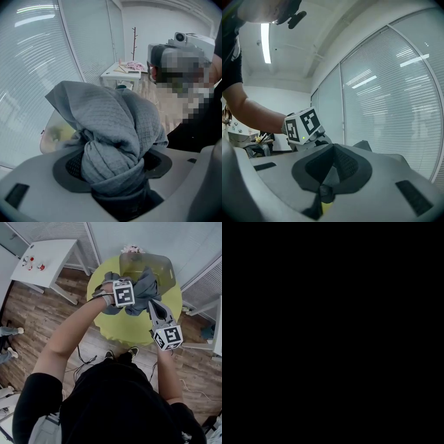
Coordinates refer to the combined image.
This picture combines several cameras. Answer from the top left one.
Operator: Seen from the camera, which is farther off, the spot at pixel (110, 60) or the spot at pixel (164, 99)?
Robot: spot at pixel (164, 99)
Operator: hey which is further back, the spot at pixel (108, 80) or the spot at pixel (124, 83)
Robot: spot at pixel (124, 83)
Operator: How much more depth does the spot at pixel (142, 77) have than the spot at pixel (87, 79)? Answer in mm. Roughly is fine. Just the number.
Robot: 1354
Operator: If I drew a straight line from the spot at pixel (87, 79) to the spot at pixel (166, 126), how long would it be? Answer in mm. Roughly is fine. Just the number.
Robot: 1545
